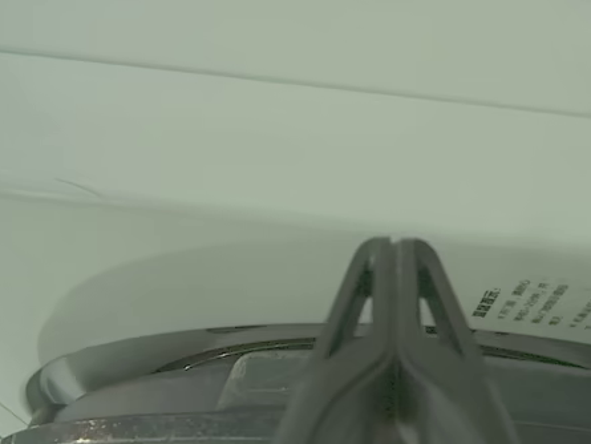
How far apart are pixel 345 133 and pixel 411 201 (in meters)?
0.04

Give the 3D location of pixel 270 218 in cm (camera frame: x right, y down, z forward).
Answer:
(-0.8, -0.1, 21.8)

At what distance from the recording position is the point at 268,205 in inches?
8.50

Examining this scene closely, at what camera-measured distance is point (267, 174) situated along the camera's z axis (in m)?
0.22

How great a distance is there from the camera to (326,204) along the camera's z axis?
0.21m

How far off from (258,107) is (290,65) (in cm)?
2.3

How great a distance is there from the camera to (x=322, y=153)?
0.23 m

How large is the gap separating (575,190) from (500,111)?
4.1 cm

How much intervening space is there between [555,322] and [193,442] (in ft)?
0.46

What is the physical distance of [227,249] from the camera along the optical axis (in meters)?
0.23

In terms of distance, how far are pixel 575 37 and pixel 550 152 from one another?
67 mm

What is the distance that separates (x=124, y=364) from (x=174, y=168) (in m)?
0.11

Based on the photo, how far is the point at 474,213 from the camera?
0.21 meters

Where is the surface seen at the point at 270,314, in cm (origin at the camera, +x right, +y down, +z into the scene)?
(-1.0, 3.6, 26.1)

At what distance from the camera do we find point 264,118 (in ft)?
0.76

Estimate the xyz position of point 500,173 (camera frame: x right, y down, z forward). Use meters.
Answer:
(0.072, -0.017, 0.224)

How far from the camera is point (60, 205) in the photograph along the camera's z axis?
0.22 meters

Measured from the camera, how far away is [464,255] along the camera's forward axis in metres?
0.22
